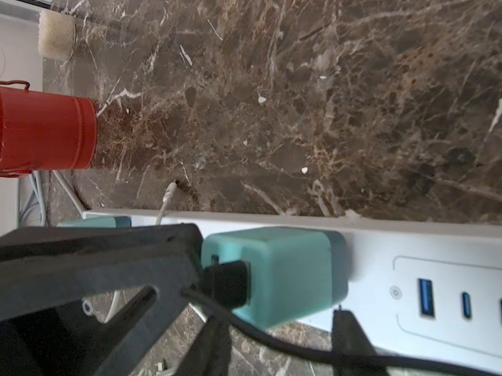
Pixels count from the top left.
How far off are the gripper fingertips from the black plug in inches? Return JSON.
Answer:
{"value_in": 0.9}
